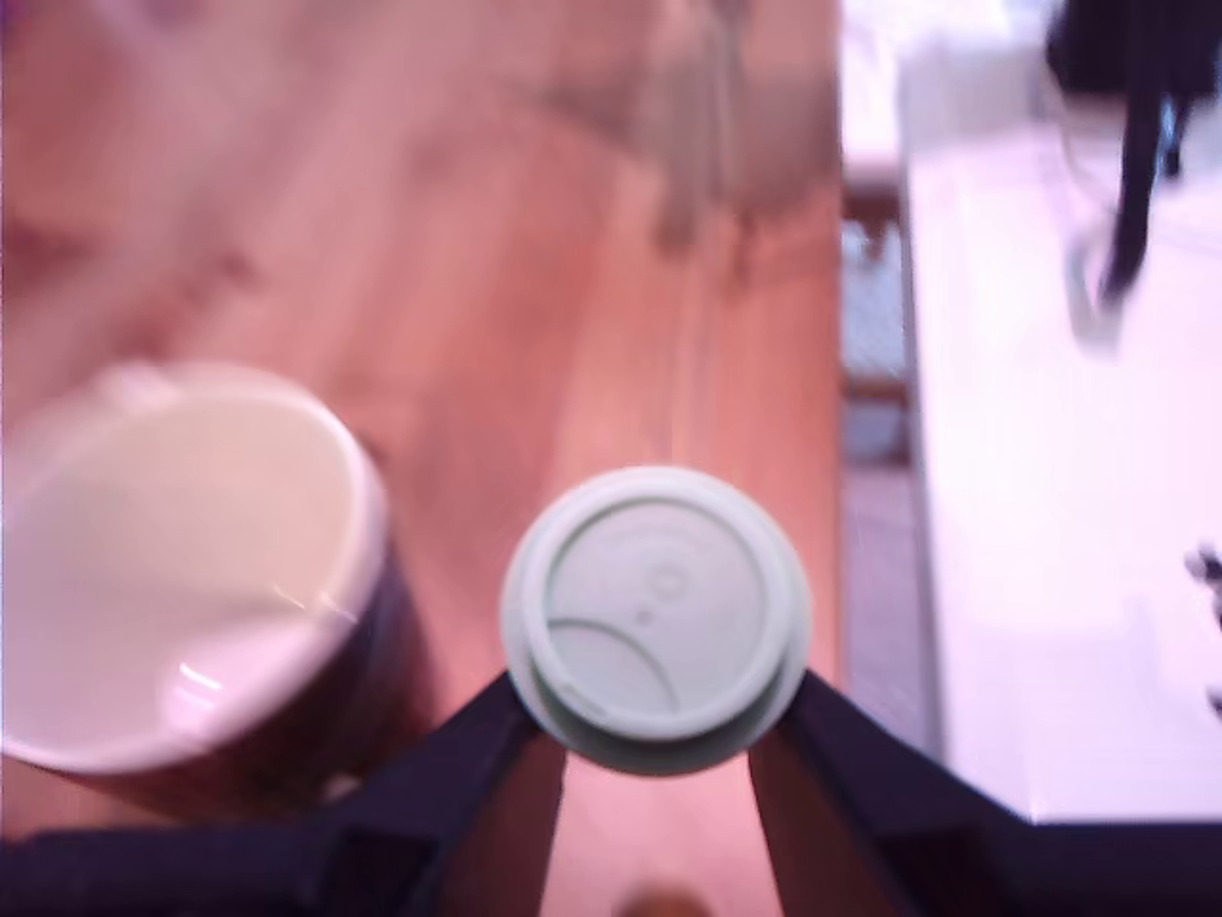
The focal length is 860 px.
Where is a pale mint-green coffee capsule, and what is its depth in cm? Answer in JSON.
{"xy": [657, 614], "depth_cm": 9.7}
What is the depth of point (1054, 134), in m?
0.314
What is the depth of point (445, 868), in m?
0.073
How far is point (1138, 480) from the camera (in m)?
0.230
